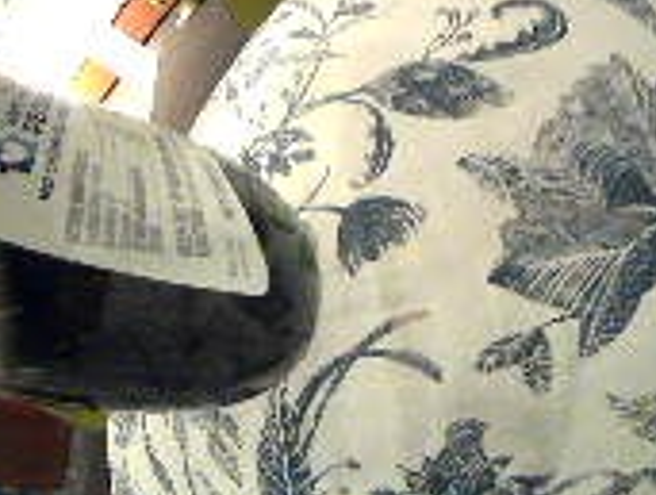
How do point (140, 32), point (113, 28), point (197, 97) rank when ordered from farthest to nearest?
point (140, 32) > point (113, 28) > point (197, 97)

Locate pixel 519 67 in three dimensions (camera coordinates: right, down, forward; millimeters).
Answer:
(92, -76, 103)

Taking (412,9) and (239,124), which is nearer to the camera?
(412,9)

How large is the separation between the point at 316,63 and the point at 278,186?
0.087 meters

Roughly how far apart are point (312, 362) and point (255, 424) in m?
0.045

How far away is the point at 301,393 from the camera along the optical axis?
0.401ft

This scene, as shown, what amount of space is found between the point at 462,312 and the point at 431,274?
1.8 centimetres

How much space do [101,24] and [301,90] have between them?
13.783 feet

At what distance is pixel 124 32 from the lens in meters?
2.484

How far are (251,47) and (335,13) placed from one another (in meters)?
0.088

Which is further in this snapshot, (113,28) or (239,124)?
(113,28)

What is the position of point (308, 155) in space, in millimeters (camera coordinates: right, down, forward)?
(-10, -50, 151)

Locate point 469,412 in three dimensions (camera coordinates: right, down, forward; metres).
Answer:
(0.051, 0.059, 0.092)

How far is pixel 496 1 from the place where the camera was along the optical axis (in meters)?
0.110

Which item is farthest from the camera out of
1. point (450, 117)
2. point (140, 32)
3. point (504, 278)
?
point (140, 32)

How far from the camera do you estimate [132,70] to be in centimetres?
277.0

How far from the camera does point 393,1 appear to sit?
14.5 centimetres

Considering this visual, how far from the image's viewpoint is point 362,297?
0.121m

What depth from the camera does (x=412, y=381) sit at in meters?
0.104

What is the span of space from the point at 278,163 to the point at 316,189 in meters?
0.035

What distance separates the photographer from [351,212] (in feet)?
0.433

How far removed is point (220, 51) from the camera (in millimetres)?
1802

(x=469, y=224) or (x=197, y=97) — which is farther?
(x=197, y=97)
